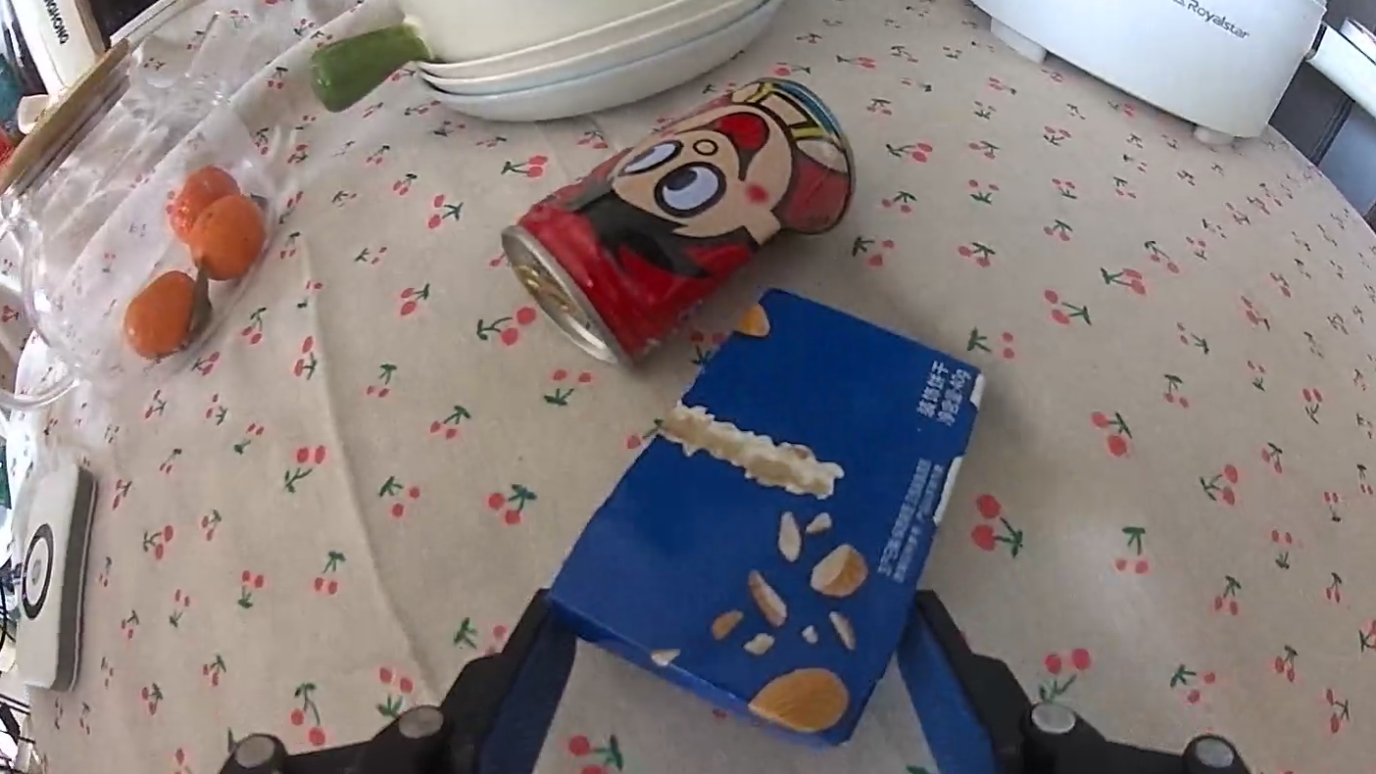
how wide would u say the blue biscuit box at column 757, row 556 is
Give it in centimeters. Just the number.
5.7
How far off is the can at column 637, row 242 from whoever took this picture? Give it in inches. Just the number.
4.8
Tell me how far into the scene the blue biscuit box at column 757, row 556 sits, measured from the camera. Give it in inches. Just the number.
4.2
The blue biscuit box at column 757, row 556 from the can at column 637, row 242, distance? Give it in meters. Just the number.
0.069
